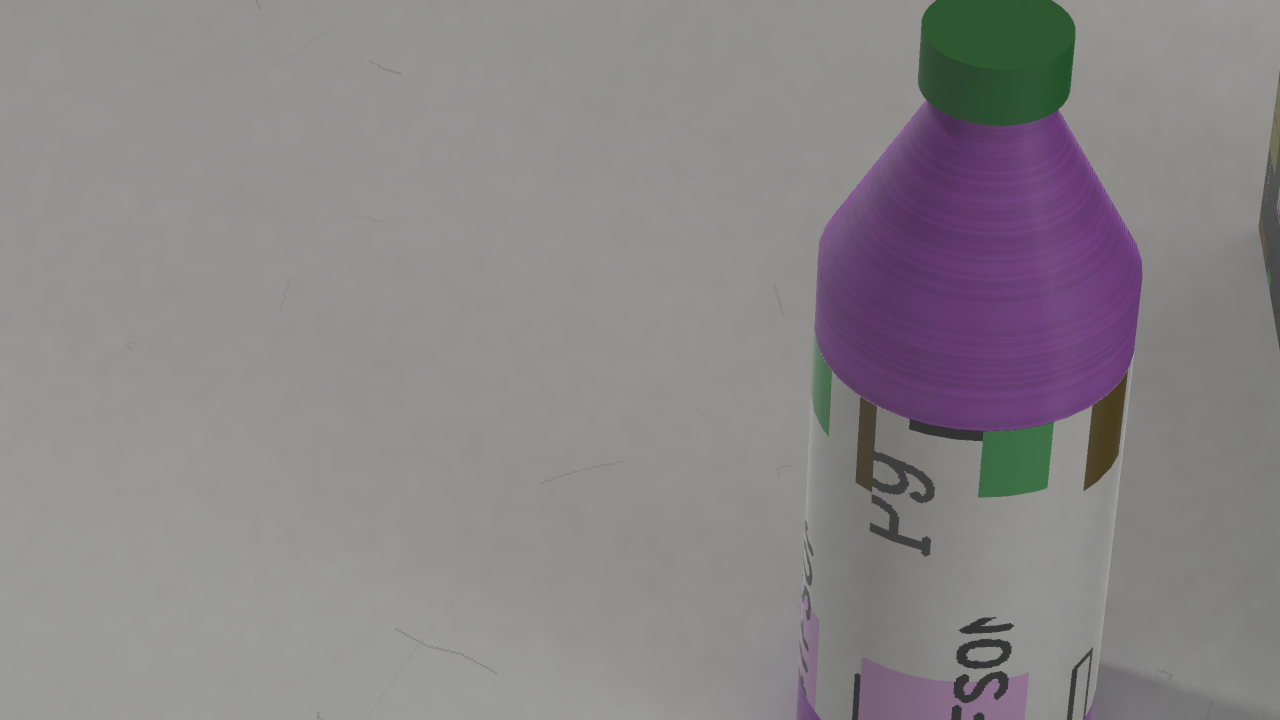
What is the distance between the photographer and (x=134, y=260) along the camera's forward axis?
0.959 m

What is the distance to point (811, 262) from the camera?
0.961 metres

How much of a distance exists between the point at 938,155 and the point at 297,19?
37.5cm

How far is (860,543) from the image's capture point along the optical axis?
76.1 centimetres

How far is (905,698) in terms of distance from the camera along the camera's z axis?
30.63 inches

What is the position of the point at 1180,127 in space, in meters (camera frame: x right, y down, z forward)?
(0.150, -0.064, 1.012)

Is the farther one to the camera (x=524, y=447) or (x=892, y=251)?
(x=524, y=447)

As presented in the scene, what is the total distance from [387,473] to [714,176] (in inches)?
5.95

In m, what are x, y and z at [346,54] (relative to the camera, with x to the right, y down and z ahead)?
(-0.083, -0.087, 1.038)

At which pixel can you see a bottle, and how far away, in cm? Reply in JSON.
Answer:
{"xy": [968, 396], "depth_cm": 72.5}

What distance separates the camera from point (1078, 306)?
723 mm

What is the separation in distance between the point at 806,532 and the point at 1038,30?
0.133m

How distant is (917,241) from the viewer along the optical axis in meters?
0.720

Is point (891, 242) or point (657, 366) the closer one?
point (891, 242)

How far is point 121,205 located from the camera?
3.211 feet

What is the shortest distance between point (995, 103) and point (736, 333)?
0.240 meters

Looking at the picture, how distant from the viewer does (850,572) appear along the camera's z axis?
768 millimetres

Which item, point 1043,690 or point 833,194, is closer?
point 1043,690
